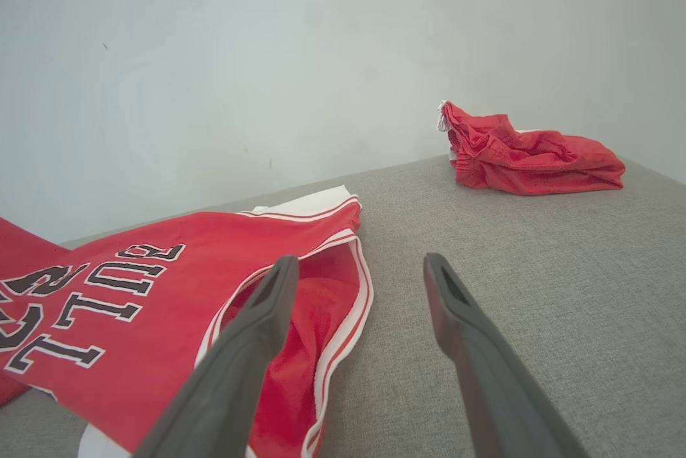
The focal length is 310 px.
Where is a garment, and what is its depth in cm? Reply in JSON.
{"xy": [538, 161], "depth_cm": 28.3}
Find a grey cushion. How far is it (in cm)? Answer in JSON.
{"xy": [624, 280], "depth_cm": 20.1}
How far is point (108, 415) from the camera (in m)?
0.154
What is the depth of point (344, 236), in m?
0.216
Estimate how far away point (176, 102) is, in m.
0.523
